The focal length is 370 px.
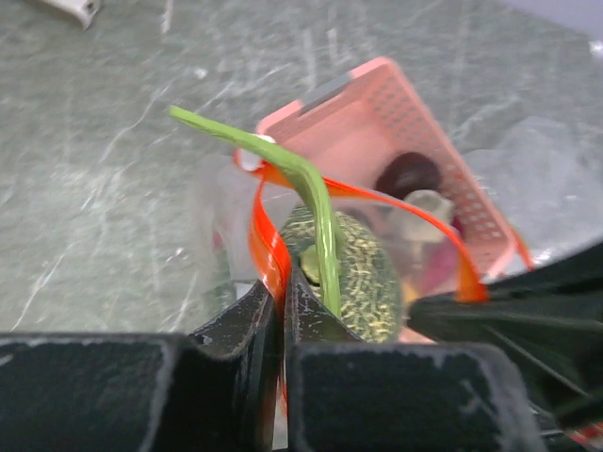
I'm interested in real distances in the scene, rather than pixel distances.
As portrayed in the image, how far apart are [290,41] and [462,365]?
0.54 m

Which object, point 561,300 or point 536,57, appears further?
point 536,57

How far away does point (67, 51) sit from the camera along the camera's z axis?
0.40 meters

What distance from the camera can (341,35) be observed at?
53.9 cm

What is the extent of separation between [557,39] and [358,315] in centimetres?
84.0

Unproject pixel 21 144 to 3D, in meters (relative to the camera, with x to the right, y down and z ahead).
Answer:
(-0.283, -0.085, 0.369)

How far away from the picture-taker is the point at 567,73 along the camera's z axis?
71.6 centimetres

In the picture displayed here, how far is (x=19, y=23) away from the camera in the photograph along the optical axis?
392mm

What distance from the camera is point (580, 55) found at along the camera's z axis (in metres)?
0.74

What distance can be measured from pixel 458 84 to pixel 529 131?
162mm

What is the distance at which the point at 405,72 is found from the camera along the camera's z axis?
568mm

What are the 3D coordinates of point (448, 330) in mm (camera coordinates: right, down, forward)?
(72, 50, 178)

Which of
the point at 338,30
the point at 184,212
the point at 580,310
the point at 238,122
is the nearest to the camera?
the point at 580,310

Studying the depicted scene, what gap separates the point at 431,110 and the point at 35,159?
1.724 ft

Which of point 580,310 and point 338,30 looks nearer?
point 580,310

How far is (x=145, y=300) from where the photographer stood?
380 mm

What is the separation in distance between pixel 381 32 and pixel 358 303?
52.2cm

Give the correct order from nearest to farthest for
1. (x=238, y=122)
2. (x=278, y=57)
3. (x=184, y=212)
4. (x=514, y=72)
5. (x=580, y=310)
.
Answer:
(x=580, y=310), (x=184, y=212), (x=238, y=122), (x=278, y=57), (x=514, y=72)

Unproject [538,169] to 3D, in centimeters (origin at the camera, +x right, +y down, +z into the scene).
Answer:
(41.0, -10.3, 62.9)

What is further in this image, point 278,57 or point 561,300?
point 278,57

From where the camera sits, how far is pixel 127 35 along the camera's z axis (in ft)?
1.41

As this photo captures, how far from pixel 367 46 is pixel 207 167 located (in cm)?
31.7

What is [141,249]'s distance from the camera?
0.39 m
